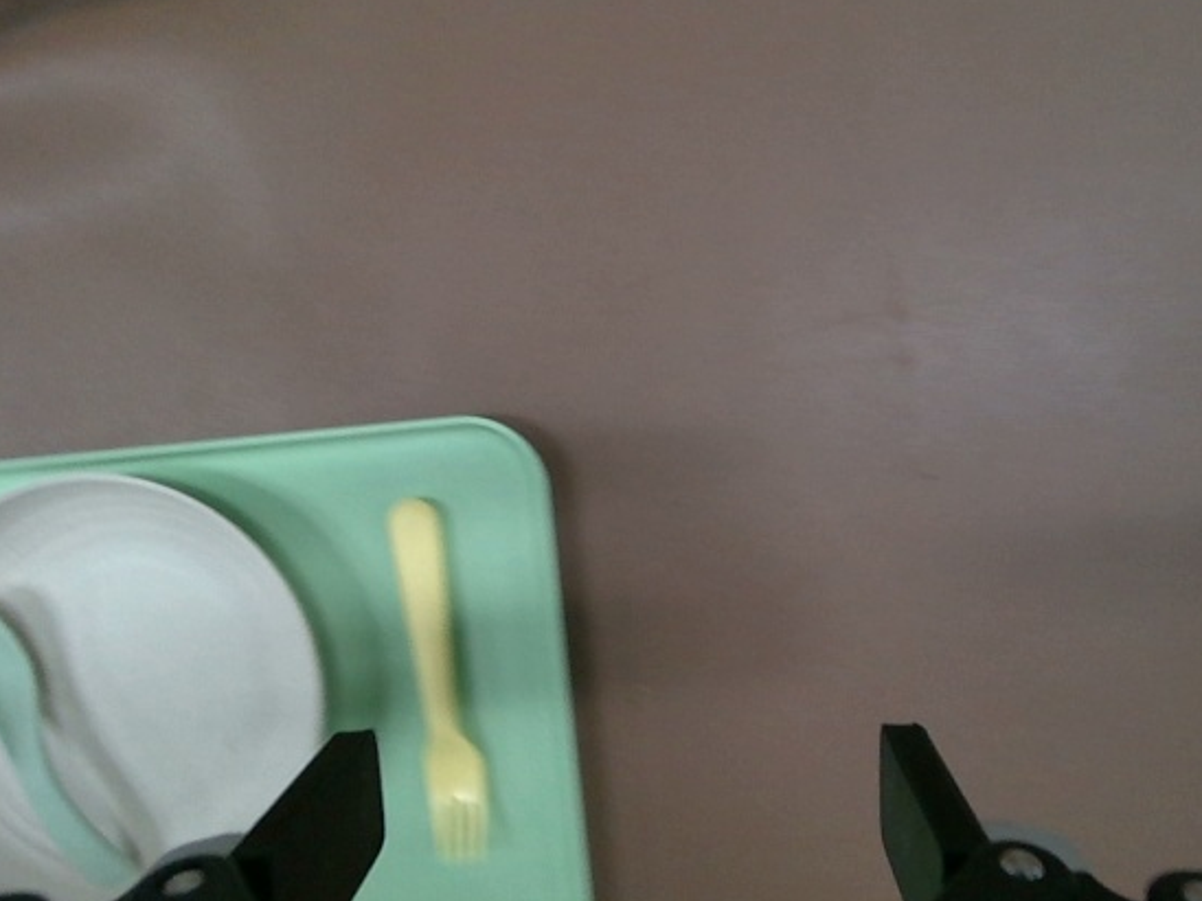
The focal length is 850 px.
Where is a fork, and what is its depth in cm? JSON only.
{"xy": [439, 671], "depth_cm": 37.4}
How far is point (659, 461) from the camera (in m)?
0.372
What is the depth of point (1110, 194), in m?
0.359
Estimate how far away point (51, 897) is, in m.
0.376
